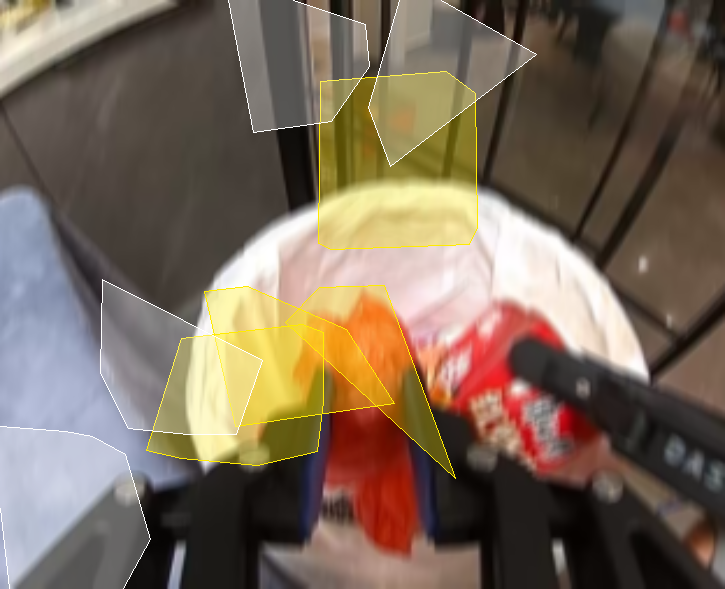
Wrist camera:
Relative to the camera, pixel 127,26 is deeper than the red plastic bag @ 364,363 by 35.9 cm.
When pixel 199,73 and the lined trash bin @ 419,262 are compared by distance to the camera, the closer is the lined trash bin @ 419,262.
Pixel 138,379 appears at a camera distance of 22.8 cm.
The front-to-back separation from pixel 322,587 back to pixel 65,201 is 43.9 cm.
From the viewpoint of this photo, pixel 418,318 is 36.4 cm away.
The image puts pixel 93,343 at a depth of 20.7 cm.
